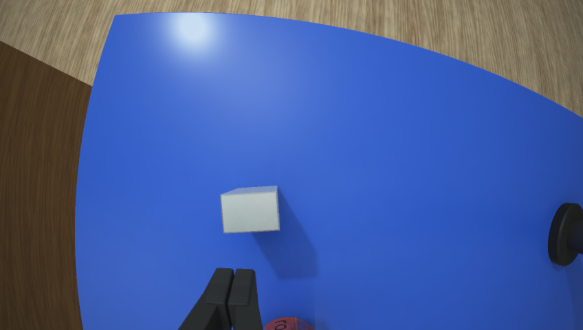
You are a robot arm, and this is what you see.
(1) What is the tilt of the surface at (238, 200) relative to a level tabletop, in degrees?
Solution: 0
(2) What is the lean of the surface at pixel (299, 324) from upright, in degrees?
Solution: 0
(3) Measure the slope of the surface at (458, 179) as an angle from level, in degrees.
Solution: 0
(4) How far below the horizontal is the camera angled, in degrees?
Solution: 87
